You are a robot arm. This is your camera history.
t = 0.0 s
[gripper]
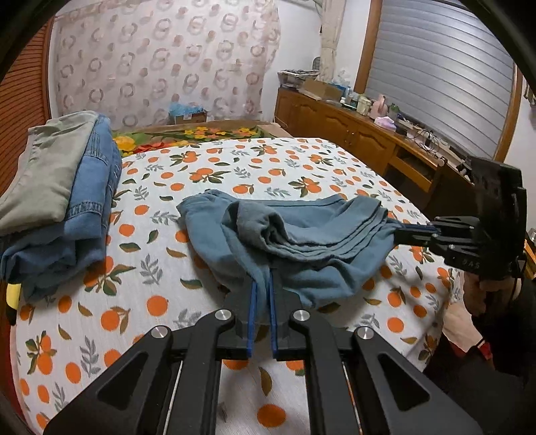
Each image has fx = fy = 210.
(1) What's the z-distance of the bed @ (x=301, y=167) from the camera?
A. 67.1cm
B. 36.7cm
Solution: B. 36.7cm
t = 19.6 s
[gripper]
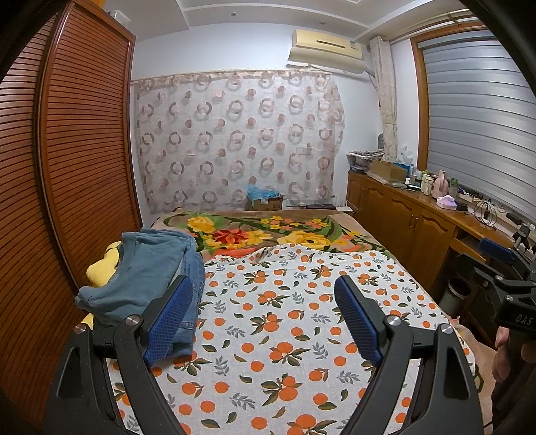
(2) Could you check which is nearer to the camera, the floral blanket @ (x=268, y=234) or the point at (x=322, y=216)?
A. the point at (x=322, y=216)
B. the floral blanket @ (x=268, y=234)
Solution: B. the floral blanket @ (x=268, y=234)
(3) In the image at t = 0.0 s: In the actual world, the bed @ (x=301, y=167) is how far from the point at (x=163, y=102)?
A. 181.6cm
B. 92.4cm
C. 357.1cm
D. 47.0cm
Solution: A. 181.6cm
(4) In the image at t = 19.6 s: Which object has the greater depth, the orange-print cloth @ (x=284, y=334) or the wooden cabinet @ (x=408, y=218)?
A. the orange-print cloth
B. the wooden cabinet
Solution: B. the wooden cabinet
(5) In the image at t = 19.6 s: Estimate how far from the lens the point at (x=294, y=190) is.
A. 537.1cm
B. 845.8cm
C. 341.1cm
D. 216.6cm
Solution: D. 216.6cm
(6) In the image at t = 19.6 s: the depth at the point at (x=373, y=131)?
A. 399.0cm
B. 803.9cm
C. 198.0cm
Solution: C. 198.0cm
